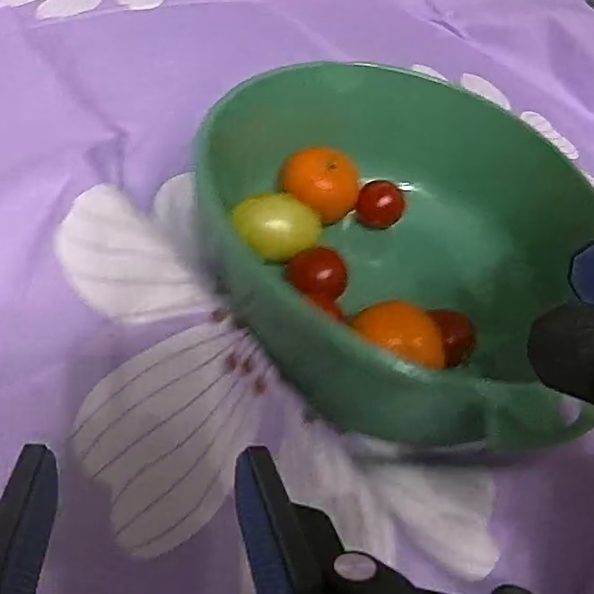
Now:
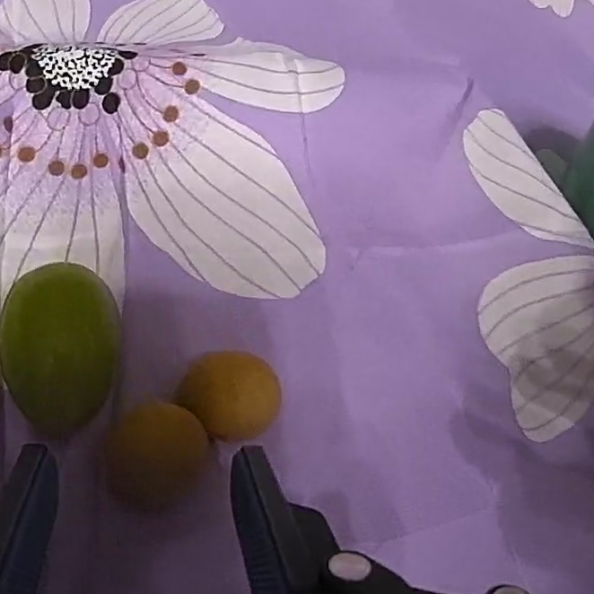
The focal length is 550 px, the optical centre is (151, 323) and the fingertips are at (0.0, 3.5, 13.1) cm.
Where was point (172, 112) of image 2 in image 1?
out of view
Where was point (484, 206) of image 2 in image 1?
[80, 312]
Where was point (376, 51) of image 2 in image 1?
[11, 158]
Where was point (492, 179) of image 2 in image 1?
[89, 275]
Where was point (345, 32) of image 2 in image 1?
out of view
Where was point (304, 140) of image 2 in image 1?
out of view
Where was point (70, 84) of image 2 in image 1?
out of view
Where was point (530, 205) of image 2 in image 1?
[132, 288]
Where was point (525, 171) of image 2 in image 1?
[127, 250]
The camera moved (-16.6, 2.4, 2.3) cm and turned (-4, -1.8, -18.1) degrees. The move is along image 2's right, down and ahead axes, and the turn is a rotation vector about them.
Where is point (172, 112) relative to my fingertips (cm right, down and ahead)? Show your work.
In image 1: out of view, so can't triangulate
Depth ≈ 19.6 cm
Right of the camera ≈ 0.8 cm
Down from the camera ≈ -7.9 cm
From the fingertips = (right, down, depth) − fingertips = (0.8, -7.9, 19.6) − (0.0, 3.5, 13.1) = (0.8, -11.4, 6.5) cm
If I closed now, would that point be between the fingertips? no
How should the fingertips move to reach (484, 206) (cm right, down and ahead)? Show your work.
In image 1: (80, 312)
Lens distortion: too large to triangulate
Depth ≈ 21.0 cm
Right of the camera ≈ 14.9 cm
Down from the camera ≈ -5.2 cm
From the fingertips = (right, down, depth) − fingertips = (14.9, -5.2, 21.0) − (0.0, 3.5, 13.1) = (14.9, -8.7, 7.9) cm
If I closed now, would that point be between the fingertips? no
